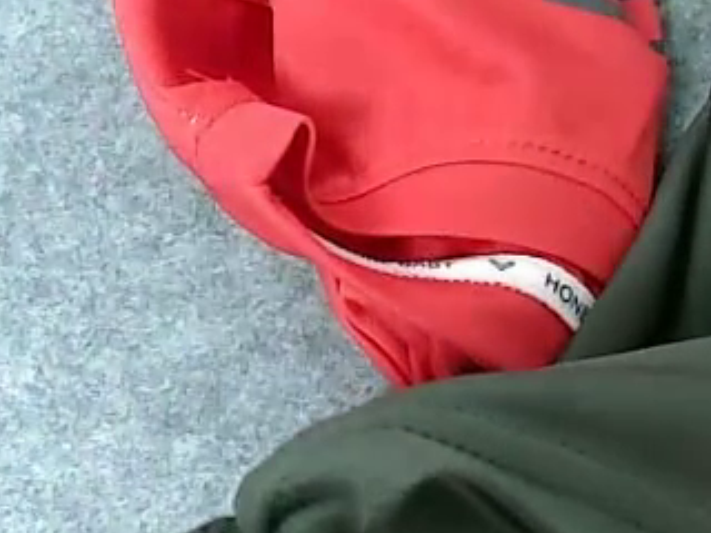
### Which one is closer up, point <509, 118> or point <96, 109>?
point <509, 118>

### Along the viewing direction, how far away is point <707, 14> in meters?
0.253 m

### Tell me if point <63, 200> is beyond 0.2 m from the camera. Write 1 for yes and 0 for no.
1

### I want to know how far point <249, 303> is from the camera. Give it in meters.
0.259 m

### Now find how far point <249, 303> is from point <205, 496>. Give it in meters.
0.051 m

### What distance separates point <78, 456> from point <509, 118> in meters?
0.141 m

